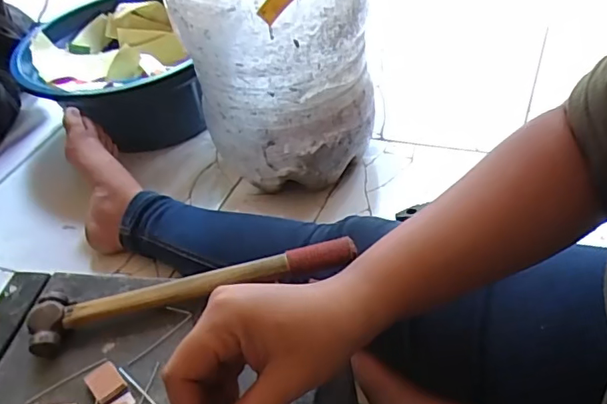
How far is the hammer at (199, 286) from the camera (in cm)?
38.7
